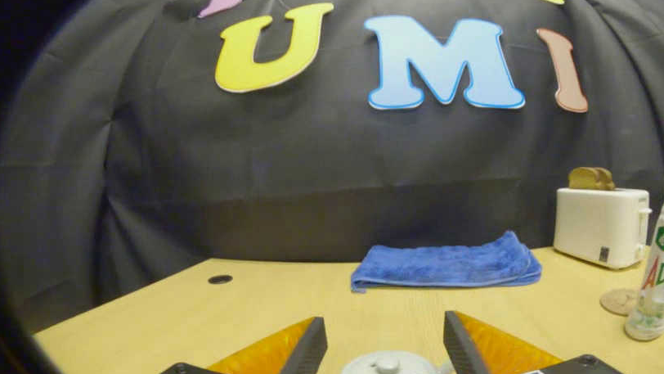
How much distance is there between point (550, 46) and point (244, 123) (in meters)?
1.015

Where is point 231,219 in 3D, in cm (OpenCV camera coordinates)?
(-25.7, 8.9, 62.7)

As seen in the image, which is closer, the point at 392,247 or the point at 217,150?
the point at 392,247

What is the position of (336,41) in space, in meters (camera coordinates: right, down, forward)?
(-0.006, -0.484, 0.658)

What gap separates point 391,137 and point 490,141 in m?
0.255

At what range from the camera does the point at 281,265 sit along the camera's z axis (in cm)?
64.7

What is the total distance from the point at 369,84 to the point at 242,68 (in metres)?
0.387

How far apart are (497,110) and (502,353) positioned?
2.265 feet

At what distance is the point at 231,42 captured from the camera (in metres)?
0.709

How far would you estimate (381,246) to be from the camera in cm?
57.2

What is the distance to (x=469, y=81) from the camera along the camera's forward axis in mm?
582

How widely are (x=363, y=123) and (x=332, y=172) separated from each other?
15.1cm

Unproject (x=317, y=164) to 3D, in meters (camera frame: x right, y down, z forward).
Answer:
(-0.034, -0.059, 0.610)

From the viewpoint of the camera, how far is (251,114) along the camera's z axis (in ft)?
2.137

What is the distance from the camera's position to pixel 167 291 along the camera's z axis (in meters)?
0.496

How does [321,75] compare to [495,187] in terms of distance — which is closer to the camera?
[495,187]

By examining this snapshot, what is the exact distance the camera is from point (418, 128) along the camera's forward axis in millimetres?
587

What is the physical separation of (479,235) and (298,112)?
56.1cm

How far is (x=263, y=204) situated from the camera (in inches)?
24.32

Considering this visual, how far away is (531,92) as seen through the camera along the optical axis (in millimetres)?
552

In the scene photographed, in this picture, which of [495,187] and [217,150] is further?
[217,150]
